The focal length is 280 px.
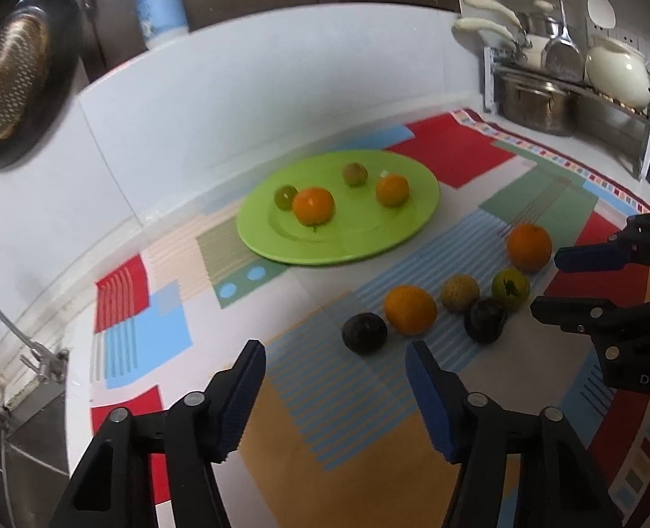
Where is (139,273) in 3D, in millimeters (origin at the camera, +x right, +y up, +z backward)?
(-230, -9, -290)

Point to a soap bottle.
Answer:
[159,8]

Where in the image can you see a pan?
[8,80]

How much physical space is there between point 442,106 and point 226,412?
0.568m

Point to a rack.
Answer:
(616, 102)

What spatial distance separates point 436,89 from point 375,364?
20.41 inches

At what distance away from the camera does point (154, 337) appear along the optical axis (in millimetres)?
220

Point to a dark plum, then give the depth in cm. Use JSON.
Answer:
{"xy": [363, 332], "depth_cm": 16.1}

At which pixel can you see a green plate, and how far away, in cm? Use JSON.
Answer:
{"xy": [257, 234], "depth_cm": 26.5}

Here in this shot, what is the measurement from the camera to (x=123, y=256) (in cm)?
29.7

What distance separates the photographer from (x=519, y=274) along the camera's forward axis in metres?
0.157

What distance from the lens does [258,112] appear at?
317 millimetres

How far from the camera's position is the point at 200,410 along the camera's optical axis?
0.223 ft

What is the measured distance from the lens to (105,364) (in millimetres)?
195

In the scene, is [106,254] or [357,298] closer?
[357,298]

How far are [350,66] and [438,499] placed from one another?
48.1 centimetres

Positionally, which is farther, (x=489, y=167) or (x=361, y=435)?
(x=489, y=167)

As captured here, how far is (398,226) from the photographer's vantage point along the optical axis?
0.235 meters

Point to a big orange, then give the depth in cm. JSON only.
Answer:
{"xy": [529, 247], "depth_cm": 16.9}

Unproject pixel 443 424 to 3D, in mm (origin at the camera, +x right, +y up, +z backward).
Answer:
(34, -47, -66)

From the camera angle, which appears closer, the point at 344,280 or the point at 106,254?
the point at 344,280

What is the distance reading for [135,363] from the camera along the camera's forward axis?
201 mm

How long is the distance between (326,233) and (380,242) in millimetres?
61
